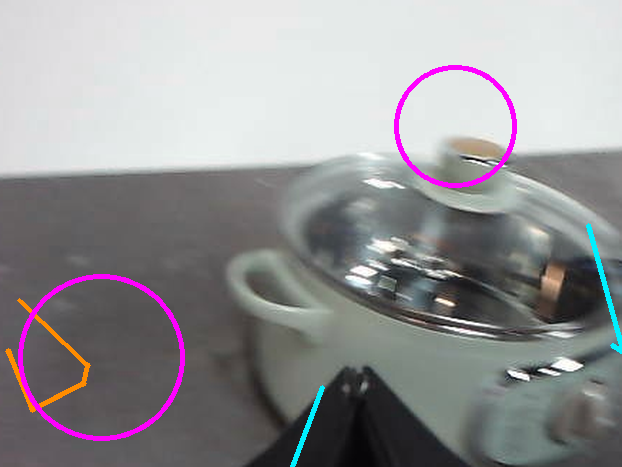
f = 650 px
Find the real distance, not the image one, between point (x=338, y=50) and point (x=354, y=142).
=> 12.3cm
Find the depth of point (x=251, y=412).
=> 44.6cm
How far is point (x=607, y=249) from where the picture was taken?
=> 43.7cm
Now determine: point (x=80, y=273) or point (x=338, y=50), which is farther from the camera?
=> point (x=338, y=50)
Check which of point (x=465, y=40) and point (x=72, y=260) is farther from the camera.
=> point (x=465, y=40)
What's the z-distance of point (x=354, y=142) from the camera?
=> 84.9cm
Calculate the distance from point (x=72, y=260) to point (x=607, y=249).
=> 44.4cm
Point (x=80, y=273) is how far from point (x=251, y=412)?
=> 22.1cm
